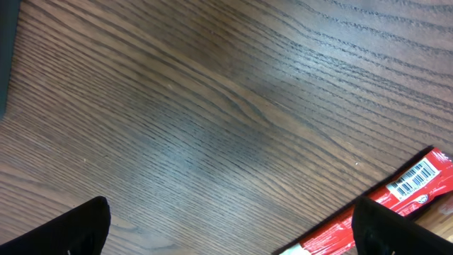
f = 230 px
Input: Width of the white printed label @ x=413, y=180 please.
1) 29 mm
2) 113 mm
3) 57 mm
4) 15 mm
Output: 4
